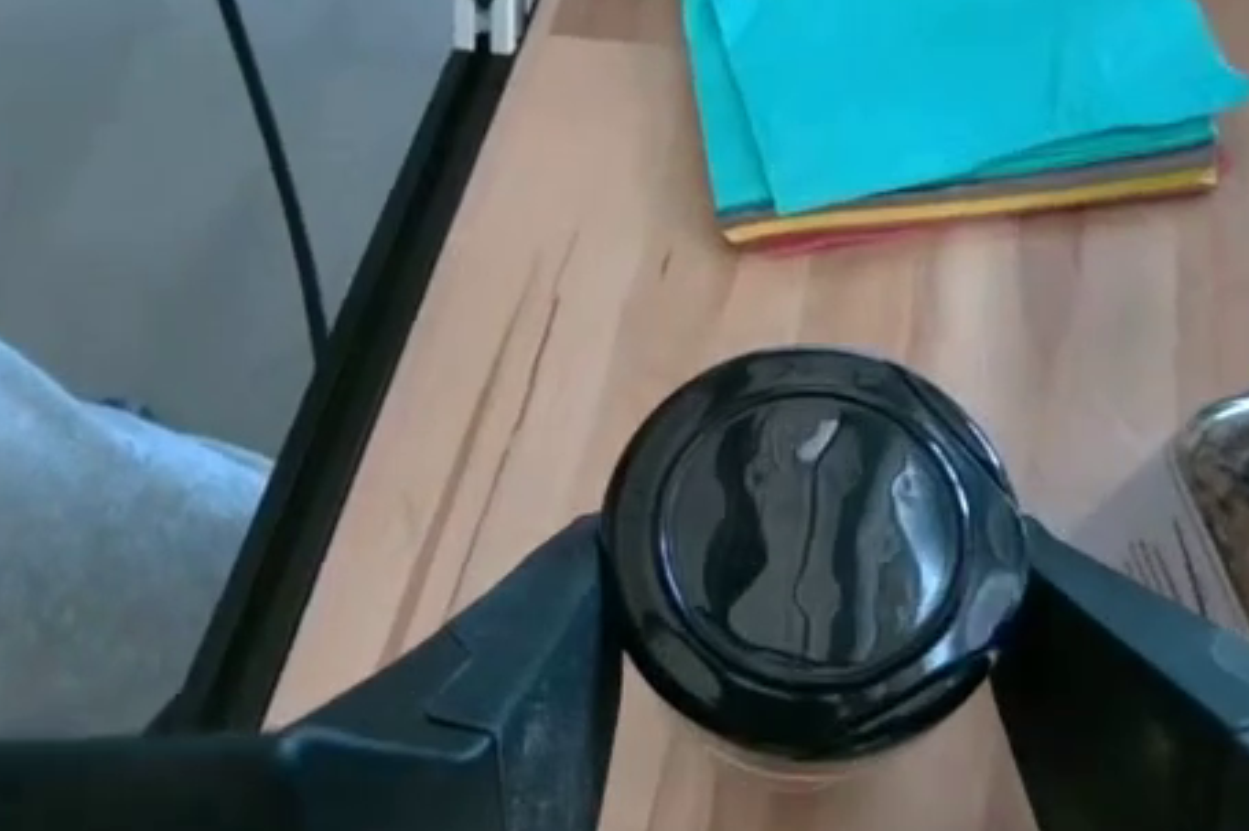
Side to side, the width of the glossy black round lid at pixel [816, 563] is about 4.0cm.
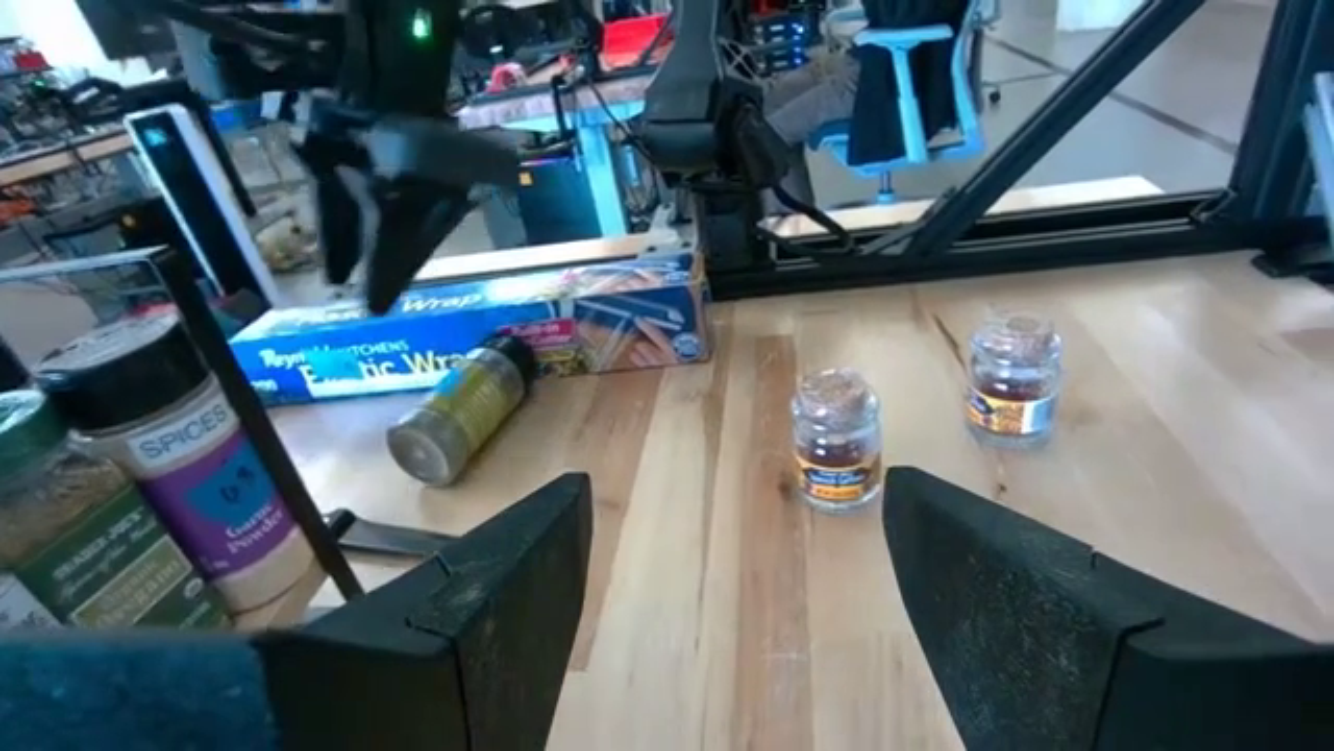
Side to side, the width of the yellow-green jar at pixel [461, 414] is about 4.5cm.
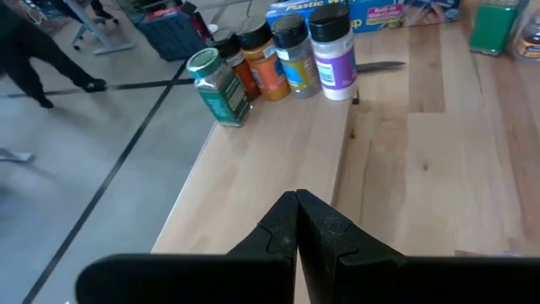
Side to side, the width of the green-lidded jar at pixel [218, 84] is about 5.6cm.
